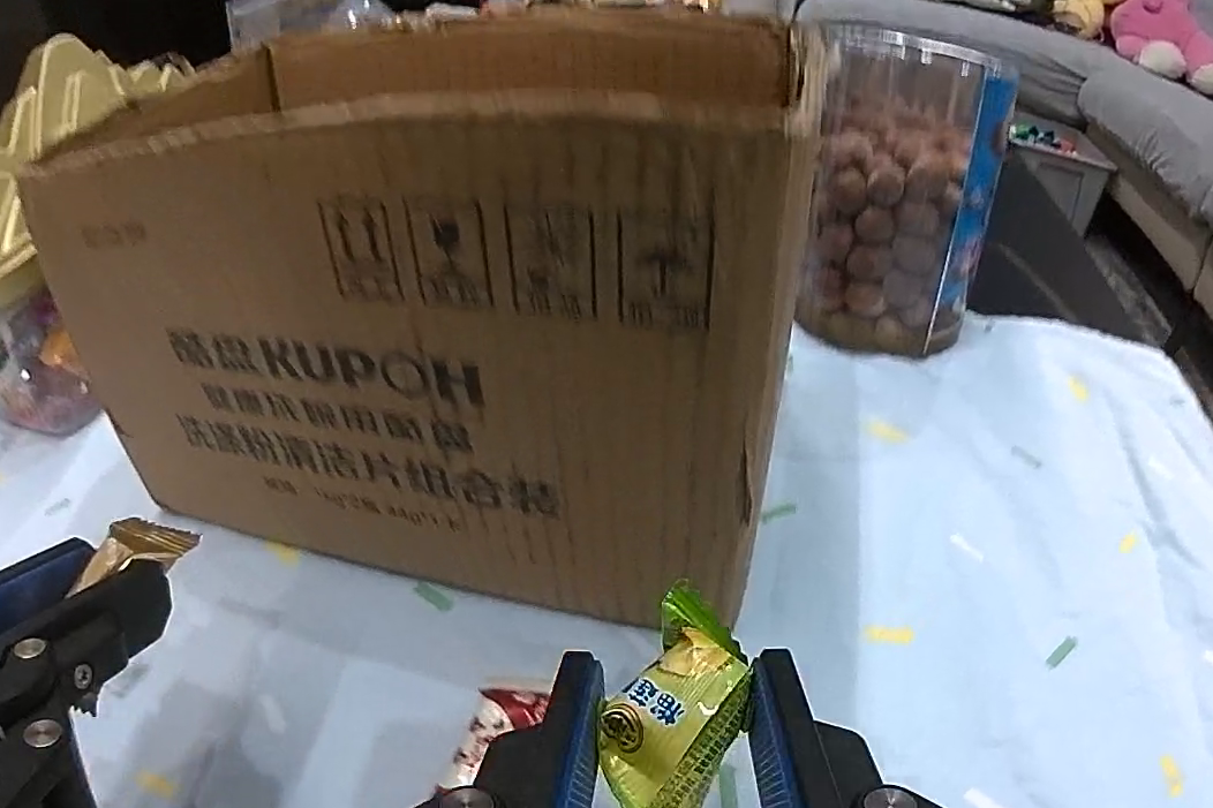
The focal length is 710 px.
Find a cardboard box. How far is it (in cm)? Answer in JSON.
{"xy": [449, 302], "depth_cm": 13.7}
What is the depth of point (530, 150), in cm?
11.1
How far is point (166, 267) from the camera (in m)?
0.143
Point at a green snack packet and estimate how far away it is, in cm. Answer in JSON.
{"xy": [667, 730], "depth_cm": 10.8}
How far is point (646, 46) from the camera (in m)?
0.218
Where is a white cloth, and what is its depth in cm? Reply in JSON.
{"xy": [1019, 573], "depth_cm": 22.8}
